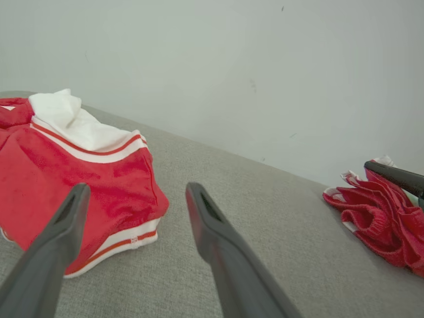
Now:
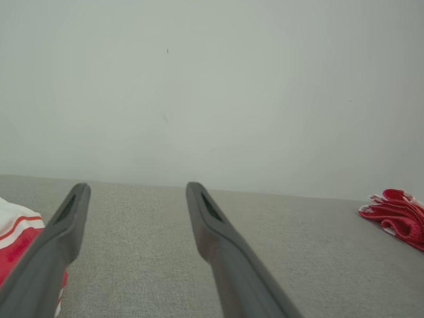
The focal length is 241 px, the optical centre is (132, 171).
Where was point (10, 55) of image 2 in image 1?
out of view
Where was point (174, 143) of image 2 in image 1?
[256, 116]
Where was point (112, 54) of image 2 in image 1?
[220, 0]
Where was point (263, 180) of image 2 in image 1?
[341, 182]
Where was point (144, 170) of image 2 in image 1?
[214, 138]
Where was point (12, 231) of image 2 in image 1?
[122, 148]
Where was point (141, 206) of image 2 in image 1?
[224, 168]
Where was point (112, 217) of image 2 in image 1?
[195, 170]
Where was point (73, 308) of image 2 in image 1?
[160, 240]
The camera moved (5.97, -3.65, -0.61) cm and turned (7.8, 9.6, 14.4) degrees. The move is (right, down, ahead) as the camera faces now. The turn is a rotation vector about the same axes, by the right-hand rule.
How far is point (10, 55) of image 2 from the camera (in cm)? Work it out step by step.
Same point in image 1: out of view, so can't triangulate
Estimated depth ≈ 55.5 cm
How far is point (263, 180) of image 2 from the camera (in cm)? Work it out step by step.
Same point in image 1: (341, 182)
Lens distortion: too large to triangulate
Estimated depth ≈ 76.0 cm
